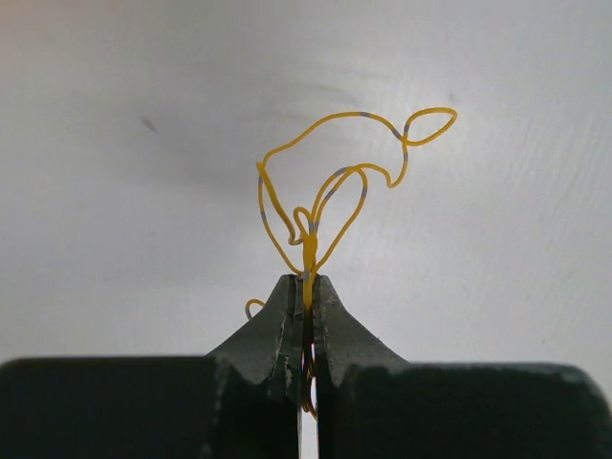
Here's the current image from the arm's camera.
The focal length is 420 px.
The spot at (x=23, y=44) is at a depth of 16.2 centimetres.
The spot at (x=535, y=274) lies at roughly 21.3 centimetres from the camera.
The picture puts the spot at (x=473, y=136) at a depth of 18.4 centimetres.
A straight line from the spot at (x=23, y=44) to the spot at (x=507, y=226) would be 22.3 centimetres long.
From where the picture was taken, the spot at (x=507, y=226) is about 20.1 centimetres away.
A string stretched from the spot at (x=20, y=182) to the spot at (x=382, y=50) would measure 16.5 centimetres.
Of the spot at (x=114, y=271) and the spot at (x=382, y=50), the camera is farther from the spot at (x=114, y=271).
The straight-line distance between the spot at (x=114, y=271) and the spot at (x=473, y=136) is 17.9 centimetres.
